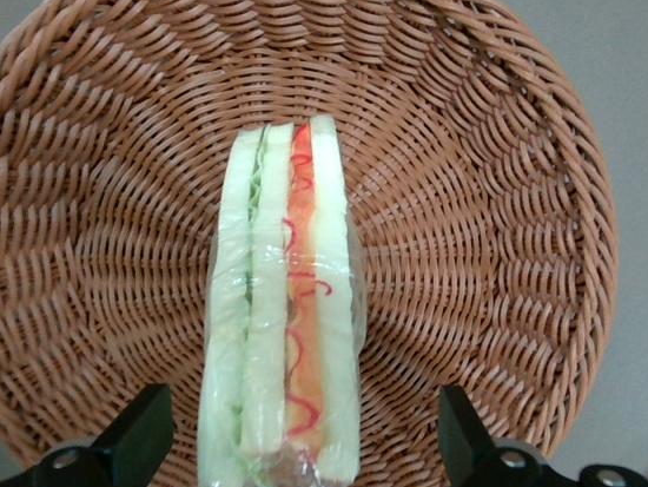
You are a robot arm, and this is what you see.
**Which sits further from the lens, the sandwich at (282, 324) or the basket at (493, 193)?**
basket

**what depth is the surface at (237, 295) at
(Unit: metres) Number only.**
0.15

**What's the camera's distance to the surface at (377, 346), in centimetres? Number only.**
24

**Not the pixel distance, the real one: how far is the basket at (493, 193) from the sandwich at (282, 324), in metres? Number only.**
0.14

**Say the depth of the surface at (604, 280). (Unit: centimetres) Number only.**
19

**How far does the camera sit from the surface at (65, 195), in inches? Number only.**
9

